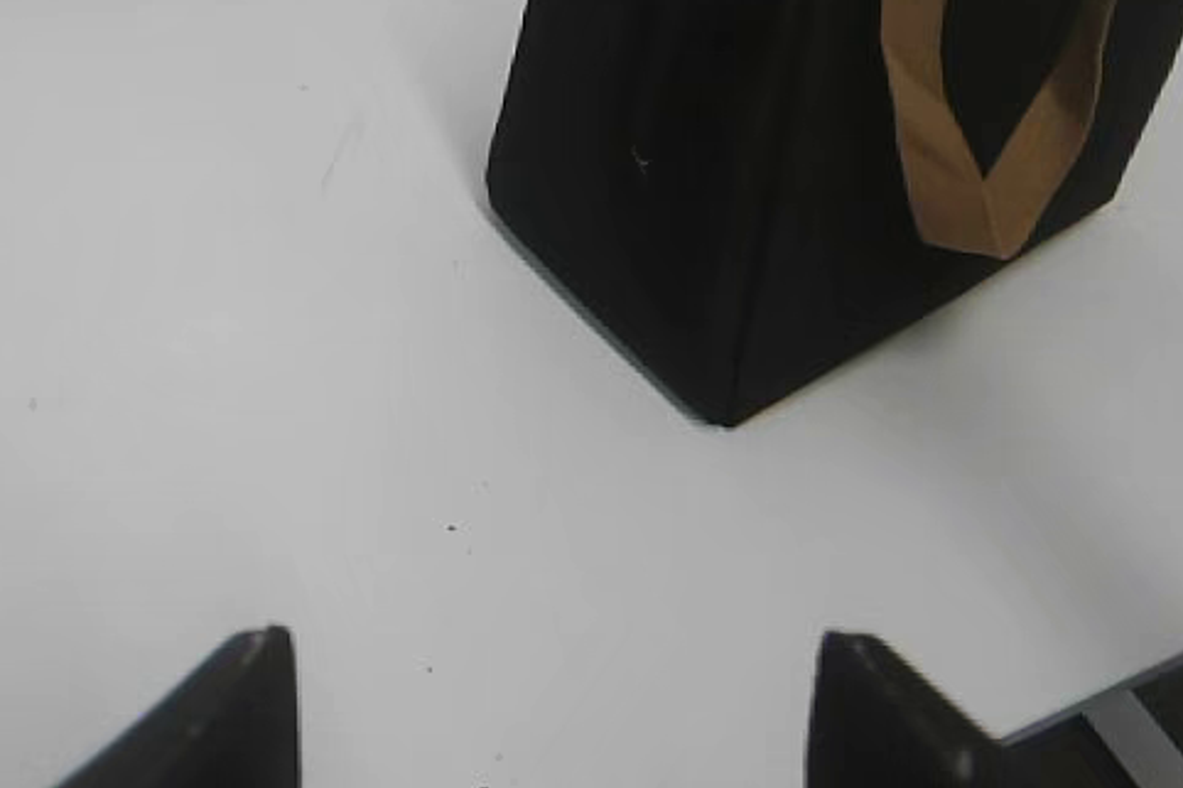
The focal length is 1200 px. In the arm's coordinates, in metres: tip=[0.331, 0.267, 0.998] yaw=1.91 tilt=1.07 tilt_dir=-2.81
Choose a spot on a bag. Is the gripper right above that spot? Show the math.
Bag: at (776, 121)
Spot straight below the gripper: below the picture
Error right in the picture ~ 0.073 m
Error up in the picture ~ 0.250 m
Picture right, in the arm's axes = (cos(yaw), sin(yaw)) = (cos(1.91), sin(1.91)) = (-0.333, 0.943)
Picture up, in the arm's axes = (-sin(yaw), cos(yaw)) = (-0.943, -0.333)
Move = error right * picture right + error up * picture up = 0.073 * (-0.333, 0.943) + 0.250 * (-0.943, -0.333) = (-0.260, -0.014) m
Target = tip + move = (0.331, 0.267) + (-0.260, -0.014) = (0.071, 0.253) m
Distance to move = sqrt((-0.260)**2 + (-0.014)**2) = 0.260 m
Lined up (within 0.02 m)? 0.260 >= 0.02, so no
